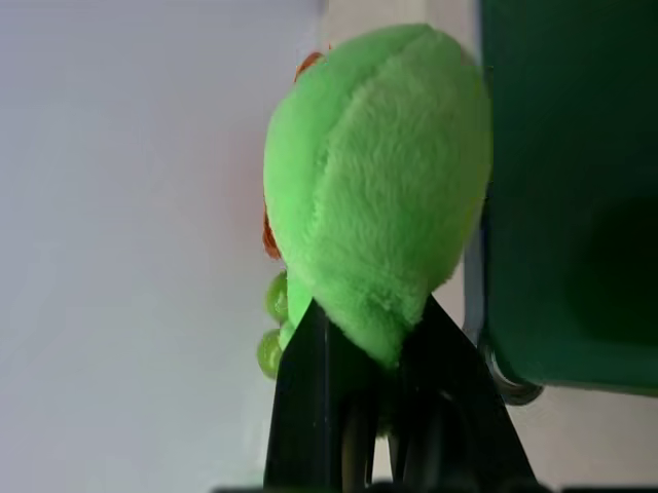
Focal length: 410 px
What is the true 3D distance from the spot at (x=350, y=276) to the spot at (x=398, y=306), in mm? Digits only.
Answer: 9
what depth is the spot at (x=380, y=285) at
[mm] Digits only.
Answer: 60
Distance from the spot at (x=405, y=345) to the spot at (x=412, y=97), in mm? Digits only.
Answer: 38
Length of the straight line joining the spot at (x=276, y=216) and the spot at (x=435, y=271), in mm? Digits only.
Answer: 27
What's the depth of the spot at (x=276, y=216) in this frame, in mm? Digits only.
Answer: 65
